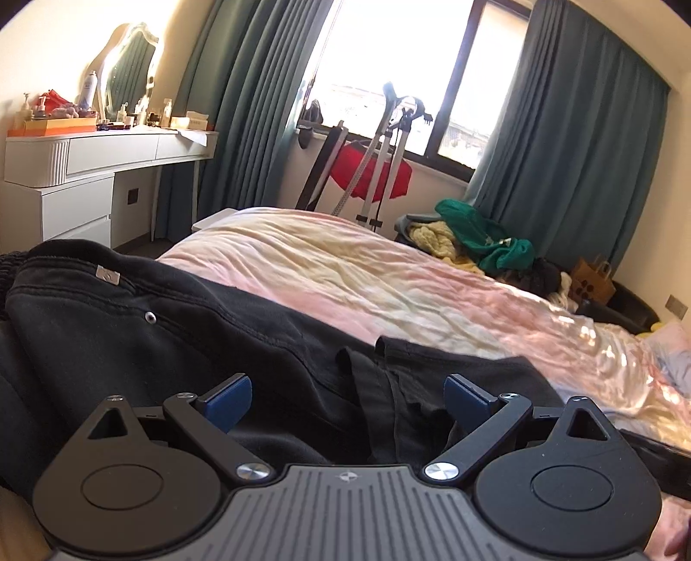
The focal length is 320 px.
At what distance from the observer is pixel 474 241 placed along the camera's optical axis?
5.124 ft

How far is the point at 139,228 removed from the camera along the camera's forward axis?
167.6 cm

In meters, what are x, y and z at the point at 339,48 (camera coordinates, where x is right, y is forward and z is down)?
(-0.060, 1.558, -1.574)

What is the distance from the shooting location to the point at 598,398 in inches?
18.53

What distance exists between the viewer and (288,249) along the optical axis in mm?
547

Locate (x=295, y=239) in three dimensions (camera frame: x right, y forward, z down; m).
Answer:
(-0.102, 0.595, -0.117)

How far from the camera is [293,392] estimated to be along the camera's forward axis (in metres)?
0.234

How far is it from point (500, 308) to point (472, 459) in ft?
2.203

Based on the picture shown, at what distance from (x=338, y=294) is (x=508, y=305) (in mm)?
433

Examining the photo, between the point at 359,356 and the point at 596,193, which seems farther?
the point at 596,193

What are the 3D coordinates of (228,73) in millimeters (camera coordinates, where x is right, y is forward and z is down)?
(-722, 1475, -1367)

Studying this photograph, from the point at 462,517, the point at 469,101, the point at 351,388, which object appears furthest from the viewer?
the point at 469,101

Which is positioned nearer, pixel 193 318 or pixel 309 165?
pixel 193 318

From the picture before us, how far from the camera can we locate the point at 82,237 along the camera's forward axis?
2.719 feet

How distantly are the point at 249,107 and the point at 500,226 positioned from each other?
159.5cm

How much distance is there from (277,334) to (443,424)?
0.153m

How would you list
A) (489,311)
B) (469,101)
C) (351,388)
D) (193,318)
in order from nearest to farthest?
(193,318)
(351,388)
(489,311)
(469,101)

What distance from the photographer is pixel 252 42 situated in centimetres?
136.5

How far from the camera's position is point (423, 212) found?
1.809 meters

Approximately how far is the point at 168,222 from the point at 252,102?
3.022 feet

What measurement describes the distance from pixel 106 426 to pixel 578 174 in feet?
7.173

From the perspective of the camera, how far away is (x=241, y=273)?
1.483 feet

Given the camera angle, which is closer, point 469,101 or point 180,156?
point 180,156
